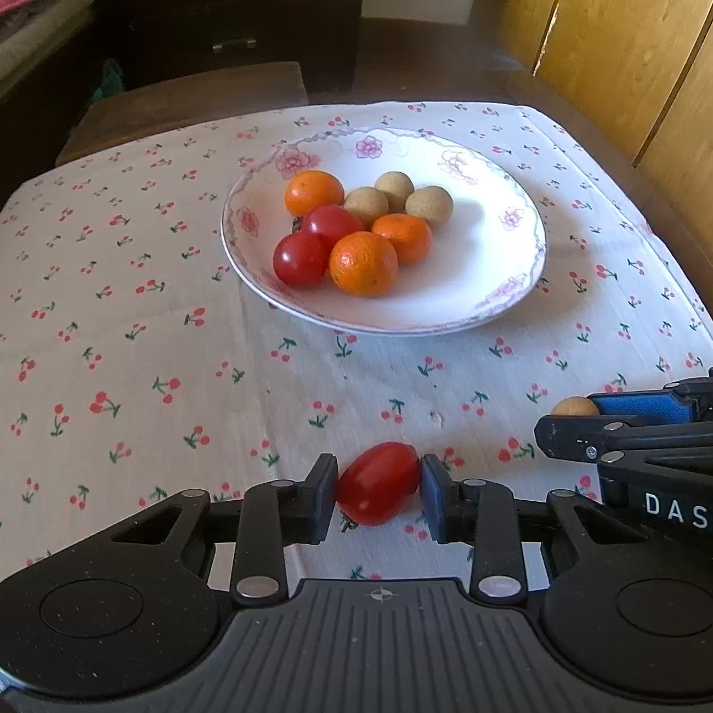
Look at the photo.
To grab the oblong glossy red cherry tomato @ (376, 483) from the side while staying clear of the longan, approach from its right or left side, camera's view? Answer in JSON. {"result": "left"}
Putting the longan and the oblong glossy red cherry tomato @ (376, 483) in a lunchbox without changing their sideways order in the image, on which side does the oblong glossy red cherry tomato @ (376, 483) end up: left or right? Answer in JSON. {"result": "left"}
